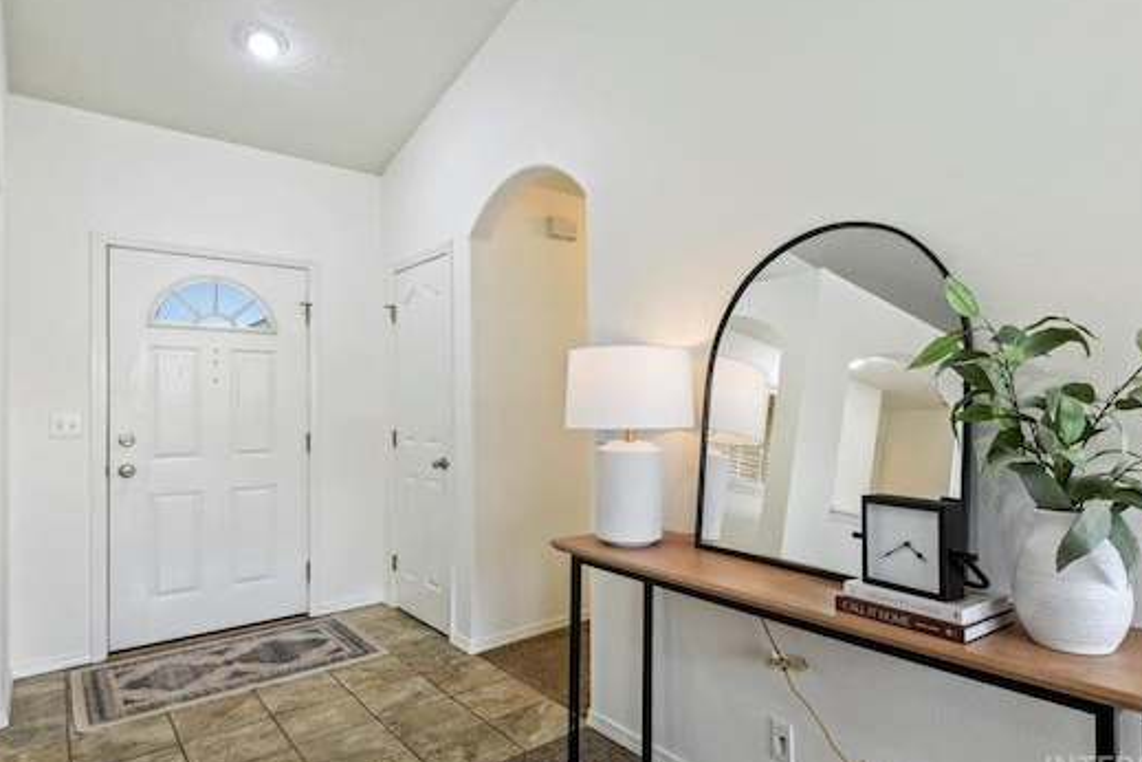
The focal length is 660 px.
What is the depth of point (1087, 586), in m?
1.129
